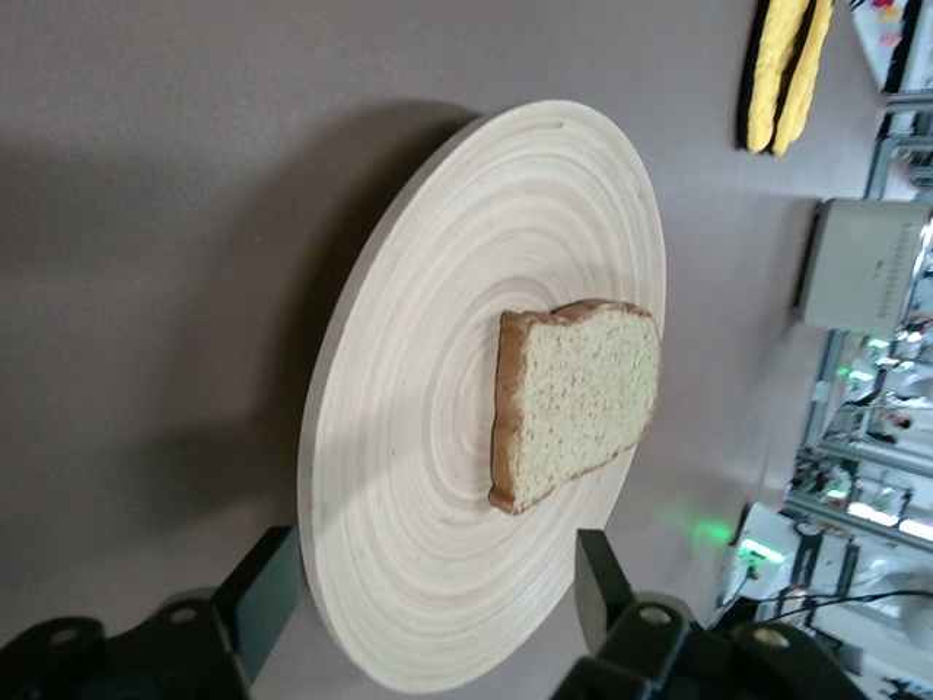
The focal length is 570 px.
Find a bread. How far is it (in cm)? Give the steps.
Location: (578, 371)
Edges: (571, 479), (582, 302)
Size in the image = √((582 − 571)² + (479 − 302)²) = 177 px
True size ≈ 11.3 cm
Distance from the camera = focal length × true size ÷ size in the image = 570 × 11.3 ÷ 177 = 36.4 cm
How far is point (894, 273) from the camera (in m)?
1.004
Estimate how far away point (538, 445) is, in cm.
32.8
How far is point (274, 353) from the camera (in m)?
0.216
